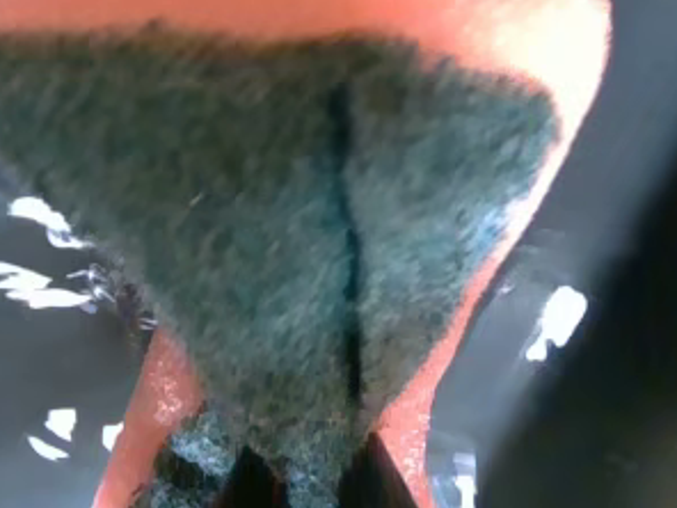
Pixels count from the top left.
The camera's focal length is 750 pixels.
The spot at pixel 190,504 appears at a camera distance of 10.7 cm.
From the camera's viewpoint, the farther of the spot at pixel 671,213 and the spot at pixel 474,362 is the spot at pixel 474,362.
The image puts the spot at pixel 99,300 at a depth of 11.9 cm.
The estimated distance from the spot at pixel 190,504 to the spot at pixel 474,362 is 5.4 cm.
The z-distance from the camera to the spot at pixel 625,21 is 9.7 cm.
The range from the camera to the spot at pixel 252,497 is 7.5 cm.
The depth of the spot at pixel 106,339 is 12.5 cm.
